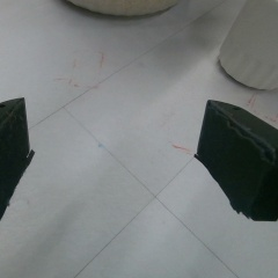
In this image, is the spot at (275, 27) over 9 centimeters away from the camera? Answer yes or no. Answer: yes
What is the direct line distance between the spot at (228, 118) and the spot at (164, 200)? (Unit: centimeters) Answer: 8.1 centimeters
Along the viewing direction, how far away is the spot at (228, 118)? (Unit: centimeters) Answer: 9.7 centimeters
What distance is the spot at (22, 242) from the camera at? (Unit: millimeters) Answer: 130 millimeters
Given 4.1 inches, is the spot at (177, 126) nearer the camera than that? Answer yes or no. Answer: no
